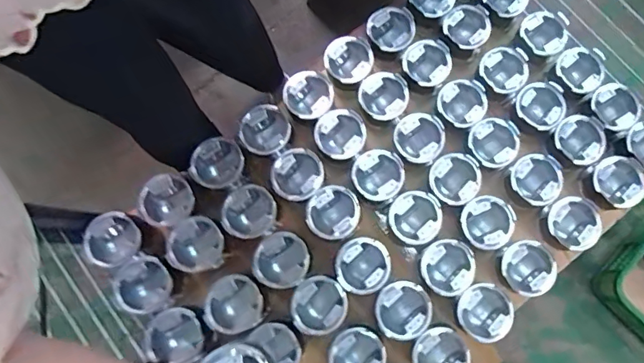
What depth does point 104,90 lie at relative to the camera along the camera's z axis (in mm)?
754

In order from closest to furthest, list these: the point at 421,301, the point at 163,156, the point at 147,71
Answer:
1. the point at 147,71
2. the point at 421,301
3. the point at 163,156

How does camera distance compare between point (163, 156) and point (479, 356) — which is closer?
point (479, 356)

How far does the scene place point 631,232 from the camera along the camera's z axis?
1147 millimetres

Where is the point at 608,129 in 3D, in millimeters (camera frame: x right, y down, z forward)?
(573, -102, 845)

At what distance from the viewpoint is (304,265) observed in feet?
2.901

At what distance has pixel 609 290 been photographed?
1120 millimetres

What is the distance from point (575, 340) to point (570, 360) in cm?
5.2

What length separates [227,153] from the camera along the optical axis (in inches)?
37.50

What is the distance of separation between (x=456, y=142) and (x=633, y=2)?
402 millimetres

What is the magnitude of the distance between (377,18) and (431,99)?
22.9 cm

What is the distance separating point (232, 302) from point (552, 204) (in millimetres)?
638

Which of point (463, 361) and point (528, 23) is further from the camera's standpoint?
point (528, 23)

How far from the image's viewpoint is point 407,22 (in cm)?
94.2

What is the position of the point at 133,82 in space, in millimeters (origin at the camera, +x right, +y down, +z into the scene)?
(-294, -159, 768)

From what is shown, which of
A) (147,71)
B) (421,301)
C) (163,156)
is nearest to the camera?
(147,71)

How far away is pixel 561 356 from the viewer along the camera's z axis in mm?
1151

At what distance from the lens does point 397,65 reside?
95.3cm

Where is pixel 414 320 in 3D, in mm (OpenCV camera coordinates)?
(168, 247, 831)

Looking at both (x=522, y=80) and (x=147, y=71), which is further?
(x=522, y=80)

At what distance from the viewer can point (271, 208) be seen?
36.24 inches

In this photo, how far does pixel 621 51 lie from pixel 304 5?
0.914 m

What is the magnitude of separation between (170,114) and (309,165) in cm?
27.2
